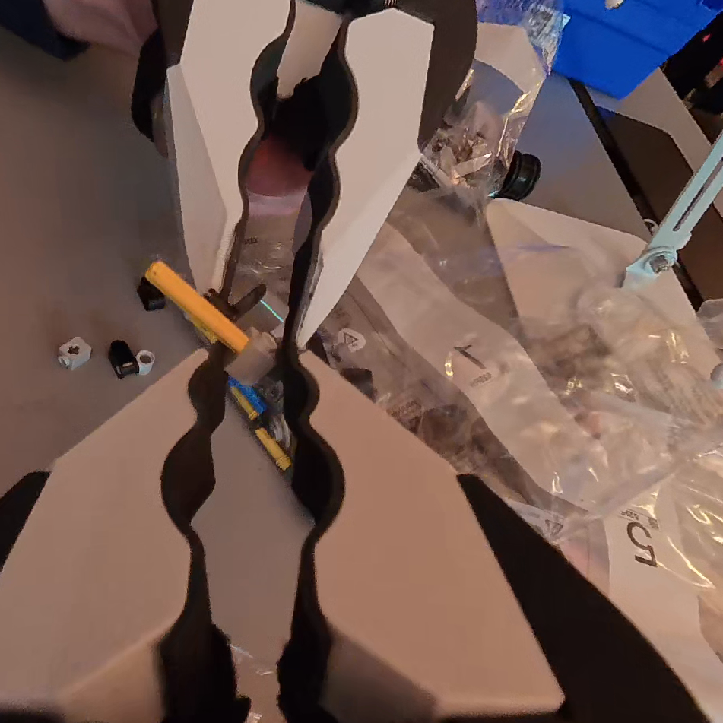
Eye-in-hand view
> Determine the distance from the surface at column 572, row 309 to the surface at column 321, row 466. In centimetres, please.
Approx. 34.9 centimetres.
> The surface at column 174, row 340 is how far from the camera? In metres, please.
Approx. 0.265 metres.
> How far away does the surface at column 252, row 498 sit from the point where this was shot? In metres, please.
Approx. 0.239 metres.
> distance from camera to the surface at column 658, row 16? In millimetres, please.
Approx. 608 millimetres.
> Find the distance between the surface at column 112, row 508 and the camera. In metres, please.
Approx. 0.080 metres.
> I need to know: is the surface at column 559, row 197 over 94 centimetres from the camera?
No.
